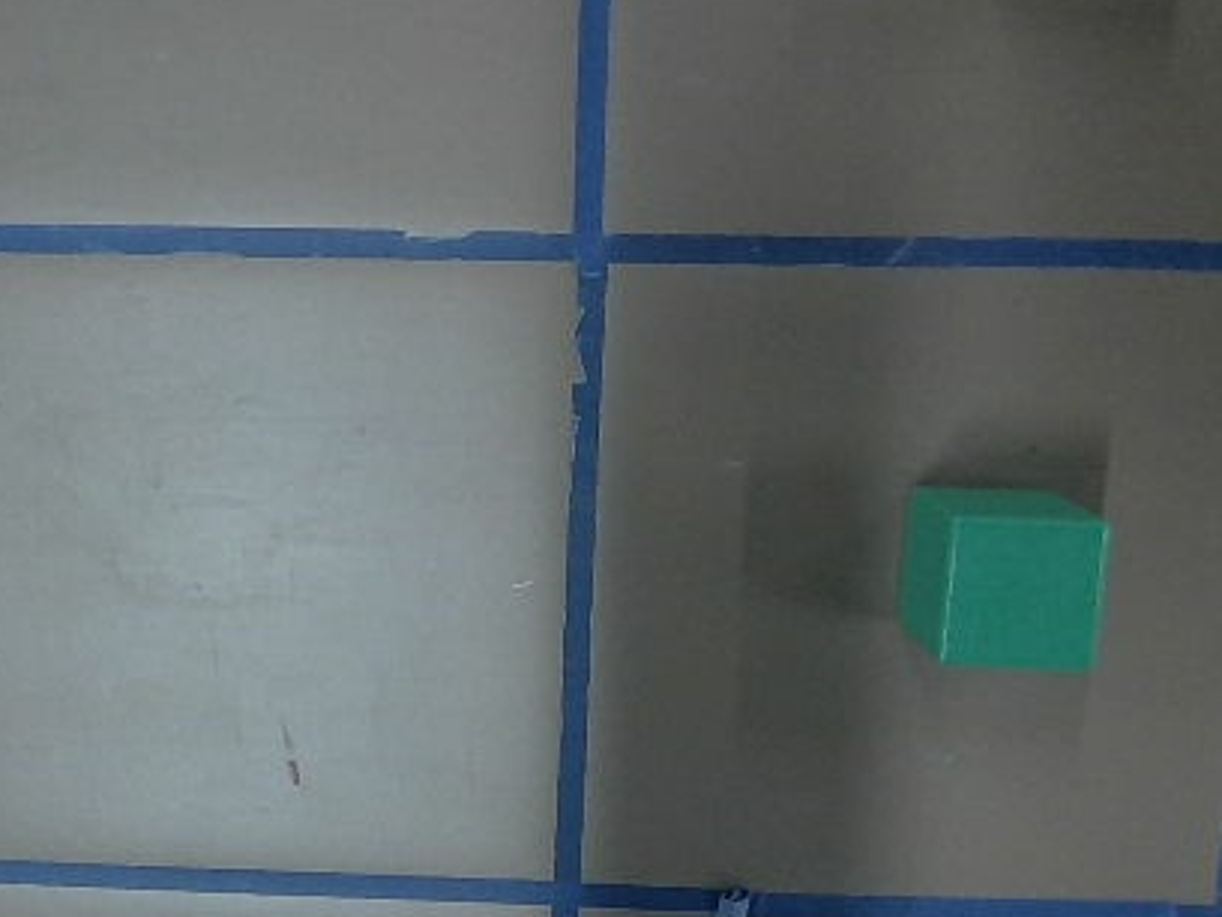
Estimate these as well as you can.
What's the grasp width for the block @ (1001, 576)?
around 0.063 m
How far is the block @ (1001, 576) from me, looking through this camera?
around 0.432 m
